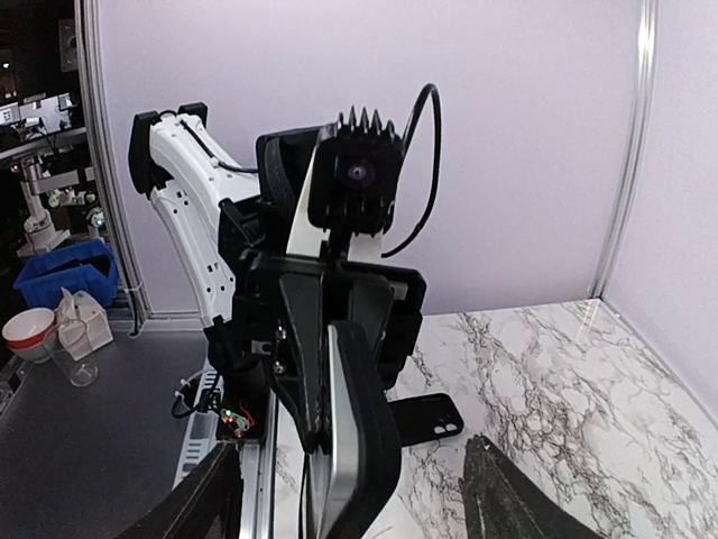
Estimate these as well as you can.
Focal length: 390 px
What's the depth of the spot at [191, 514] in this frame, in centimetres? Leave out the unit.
6.0

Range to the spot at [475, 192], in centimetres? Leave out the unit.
68.1

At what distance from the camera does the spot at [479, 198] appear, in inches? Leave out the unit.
27.0

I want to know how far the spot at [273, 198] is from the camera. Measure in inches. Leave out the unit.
11.2

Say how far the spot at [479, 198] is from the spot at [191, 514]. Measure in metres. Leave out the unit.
0.705

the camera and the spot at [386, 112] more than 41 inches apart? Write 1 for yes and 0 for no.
0

